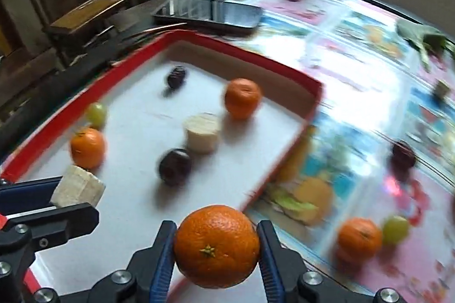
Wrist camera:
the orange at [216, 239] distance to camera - 9.6 cm
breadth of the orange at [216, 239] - 3.4 cm
